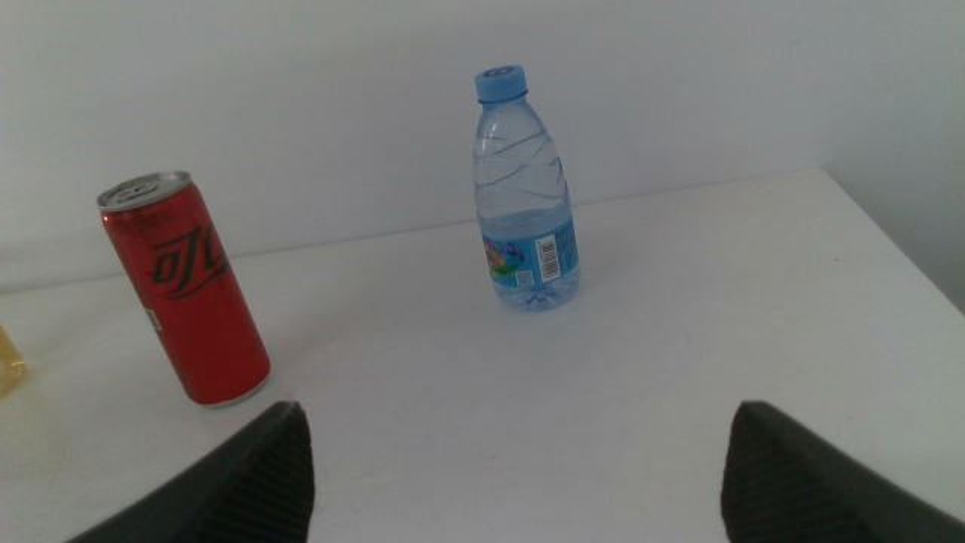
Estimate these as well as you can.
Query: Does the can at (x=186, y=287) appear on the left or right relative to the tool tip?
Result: left
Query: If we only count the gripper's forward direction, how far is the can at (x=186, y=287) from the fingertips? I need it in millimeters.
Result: 280 millimeters
